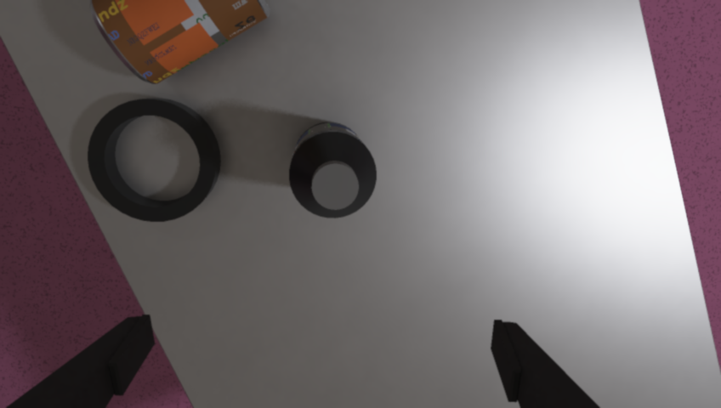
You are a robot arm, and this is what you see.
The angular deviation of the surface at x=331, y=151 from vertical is 34 deg.
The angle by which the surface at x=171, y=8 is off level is 9 deg.
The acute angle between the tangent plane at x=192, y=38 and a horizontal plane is 47 deg.
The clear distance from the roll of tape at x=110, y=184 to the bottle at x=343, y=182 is 6.4 cm.
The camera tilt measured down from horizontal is 76 deg.
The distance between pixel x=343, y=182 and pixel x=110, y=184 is 21.9 cm.
